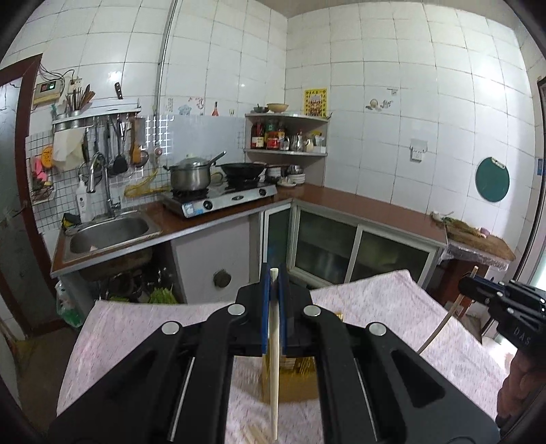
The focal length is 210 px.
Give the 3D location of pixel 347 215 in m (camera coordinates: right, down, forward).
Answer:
(0.466, -0.017, 1.258)

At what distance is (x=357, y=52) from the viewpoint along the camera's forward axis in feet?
4.40

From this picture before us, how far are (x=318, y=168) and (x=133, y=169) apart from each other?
1584mm

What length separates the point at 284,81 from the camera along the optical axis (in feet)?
6.26

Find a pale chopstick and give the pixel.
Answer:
[275, 393]

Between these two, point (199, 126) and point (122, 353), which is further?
point (199, 126)

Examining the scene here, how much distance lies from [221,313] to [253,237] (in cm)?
133.0

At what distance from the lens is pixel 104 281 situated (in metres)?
0.98

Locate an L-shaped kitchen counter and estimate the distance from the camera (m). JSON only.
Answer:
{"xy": [358, 202], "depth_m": 1.549}

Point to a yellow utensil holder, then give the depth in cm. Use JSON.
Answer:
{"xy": [295, 389], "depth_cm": 24.9}

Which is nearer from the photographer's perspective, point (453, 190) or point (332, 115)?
point (453, 190)

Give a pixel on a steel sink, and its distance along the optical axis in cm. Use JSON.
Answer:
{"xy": [109, 234], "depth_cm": 82.4}

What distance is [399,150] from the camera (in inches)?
55.56

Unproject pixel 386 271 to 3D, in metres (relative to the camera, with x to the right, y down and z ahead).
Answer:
(0.732, 0.345, 1.197)

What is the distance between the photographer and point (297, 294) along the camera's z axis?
91mm

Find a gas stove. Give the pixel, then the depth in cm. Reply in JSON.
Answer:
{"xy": [222, 200], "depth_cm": 114.9}

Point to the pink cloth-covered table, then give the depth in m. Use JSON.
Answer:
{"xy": [137, 335], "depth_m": 0.363}

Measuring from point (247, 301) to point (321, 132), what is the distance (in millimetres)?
1982

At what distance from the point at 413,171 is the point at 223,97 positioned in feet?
5.34

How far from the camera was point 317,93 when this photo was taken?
173.2 centimetres

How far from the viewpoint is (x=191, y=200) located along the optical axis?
3.410 feet

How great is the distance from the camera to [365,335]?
61 mm

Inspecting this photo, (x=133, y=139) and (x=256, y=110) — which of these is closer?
(x=133, y=139)
